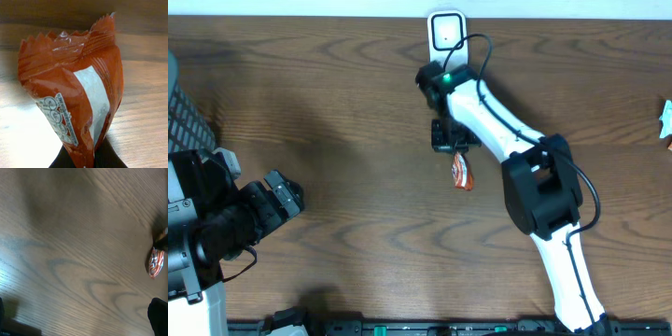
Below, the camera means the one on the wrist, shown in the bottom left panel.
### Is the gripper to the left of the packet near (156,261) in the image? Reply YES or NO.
YES.

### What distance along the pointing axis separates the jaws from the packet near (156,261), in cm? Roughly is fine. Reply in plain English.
To be level with the packet near (156,261), the gripper must still advance 32 cm.

